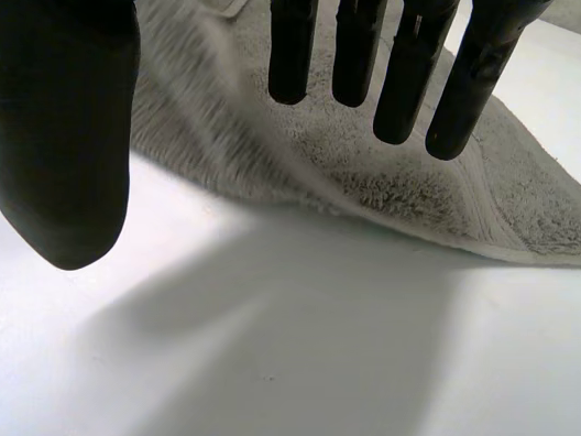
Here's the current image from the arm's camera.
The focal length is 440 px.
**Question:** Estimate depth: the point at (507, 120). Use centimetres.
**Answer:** The point at (507, 120) sits about 27.6 centimetres away.

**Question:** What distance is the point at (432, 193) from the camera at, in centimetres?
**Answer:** I'd estimate 20.3 centimetres.

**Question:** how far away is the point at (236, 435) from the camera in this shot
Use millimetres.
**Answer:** The camera is 116 millimetres from the point at (236, 435).

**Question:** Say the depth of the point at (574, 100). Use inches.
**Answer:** That's 14.0 inches.

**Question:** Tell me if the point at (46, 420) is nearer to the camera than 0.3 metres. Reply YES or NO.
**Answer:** YES

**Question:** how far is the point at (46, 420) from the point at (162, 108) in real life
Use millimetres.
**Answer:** Somewhere around 145 millimetres.

